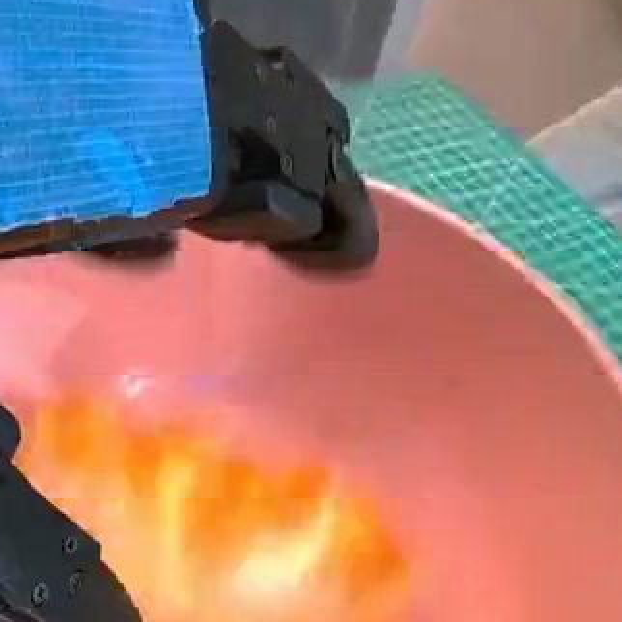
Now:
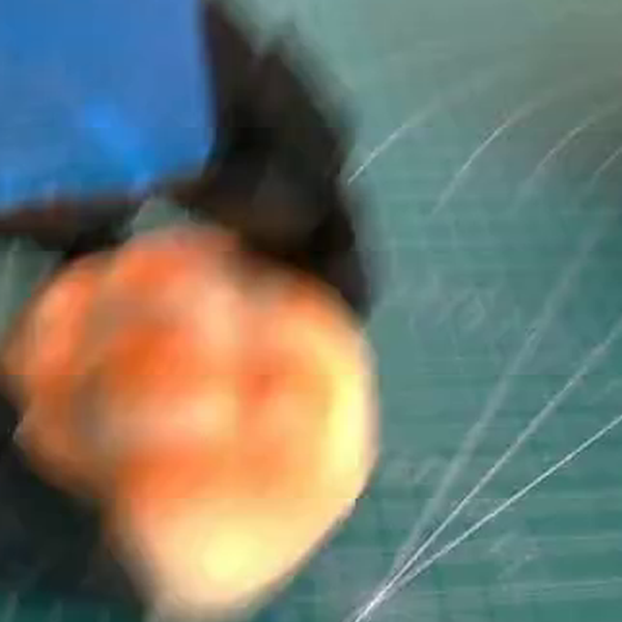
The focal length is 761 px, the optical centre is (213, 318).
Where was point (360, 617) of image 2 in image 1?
out of view
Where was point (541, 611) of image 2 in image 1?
out of view
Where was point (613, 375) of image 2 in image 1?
out of view
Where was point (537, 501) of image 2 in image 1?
out of view
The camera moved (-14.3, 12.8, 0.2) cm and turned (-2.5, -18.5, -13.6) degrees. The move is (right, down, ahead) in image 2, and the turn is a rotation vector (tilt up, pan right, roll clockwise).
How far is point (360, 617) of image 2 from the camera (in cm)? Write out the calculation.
Match in image 1: out of view, so can't triangulate
Depth by eye ~ 15.7 cm
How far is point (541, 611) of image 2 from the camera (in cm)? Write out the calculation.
Match in image 1: out of view, so can't triangulate
Depth by eye ~ 15.8 cm
